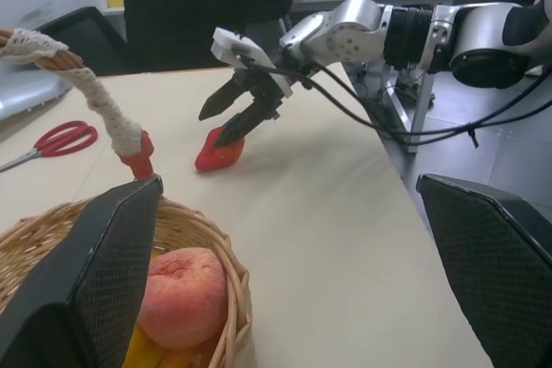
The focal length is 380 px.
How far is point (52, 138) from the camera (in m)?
0.619
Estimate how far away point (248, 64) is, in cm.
39.9
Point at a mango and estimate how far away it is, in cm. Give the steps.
Position in the image: (220, 151)
Endpoints: (203, 145), (236, 162)
Span in pixels = √((236 − 203)² + (162 − 145)²) = 37 px
Actual span ≈ 4.7 cm
Depth = focal length × actual span / span in pixels = 380 × 4.7 / 37 = 48.3 cm
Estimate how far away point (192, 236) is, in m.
0.276
